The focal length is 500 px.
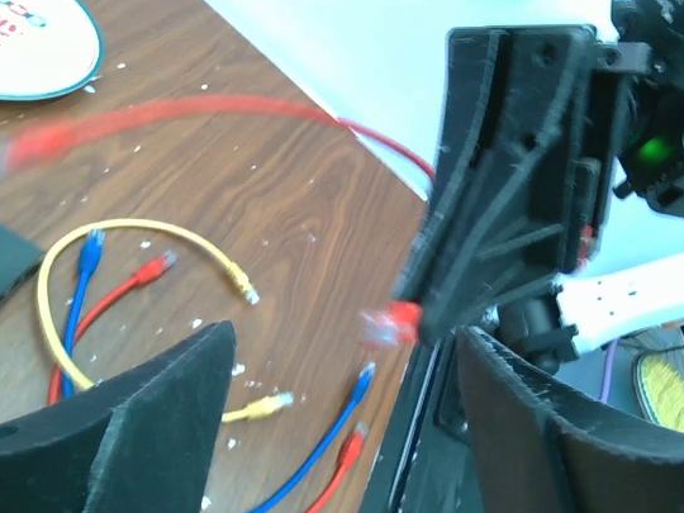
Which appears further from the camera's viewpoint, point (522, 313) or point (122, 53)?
point (122, 53)

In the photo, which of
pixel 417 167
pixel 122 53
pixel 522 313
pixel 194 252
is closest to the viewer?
pixel 194 252

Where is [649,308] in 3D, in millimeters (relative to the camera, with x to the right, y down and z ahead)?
(290, 49, 447)

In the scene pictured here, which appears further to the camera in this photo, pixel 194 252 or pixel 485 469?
pixel 194 252

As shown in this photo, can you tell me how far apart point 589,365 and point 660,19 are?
2.078 ft

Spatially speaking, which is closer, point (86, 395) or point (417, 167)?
point (86, 395)

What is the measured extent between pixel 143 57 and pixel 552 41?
1.675 feet

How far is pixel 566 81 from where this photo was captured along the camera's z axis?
6.79 inches

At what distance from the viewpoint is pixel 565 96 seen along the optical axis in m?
0.175

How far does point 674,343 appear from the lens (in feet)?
2.933

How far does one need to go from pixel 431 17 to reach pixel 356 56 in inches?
4.79

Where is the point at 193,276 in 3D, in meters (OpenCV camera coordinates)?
(-0.134, 0.018, 0.455)

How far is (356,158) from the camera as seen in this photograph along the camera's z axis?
0.699 m

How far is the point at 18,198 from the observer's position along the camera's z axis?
402 millimetres

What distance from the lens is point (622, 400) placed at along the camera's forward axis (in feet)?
2.401

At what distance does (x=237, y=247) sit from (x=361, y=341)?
0.163 meters

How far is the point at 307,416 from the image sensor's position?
44.8 cm

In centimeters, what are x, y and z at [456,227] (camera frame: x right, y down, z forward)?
(4.3, -1.1, 18.3)

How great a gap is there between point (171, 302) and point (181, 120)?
0.221 m

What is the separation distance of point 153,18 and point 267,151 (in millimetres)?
214

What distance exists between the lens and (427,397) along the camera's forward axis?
540 mm

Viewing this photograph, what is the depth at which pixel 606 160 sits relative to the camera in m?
0.196

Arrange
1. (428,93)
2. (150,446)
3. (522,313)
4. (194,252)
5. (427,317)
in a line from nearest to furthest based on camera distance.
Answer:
(150,446) → (427,317) → (194,252) → (522,313) → (428,93)
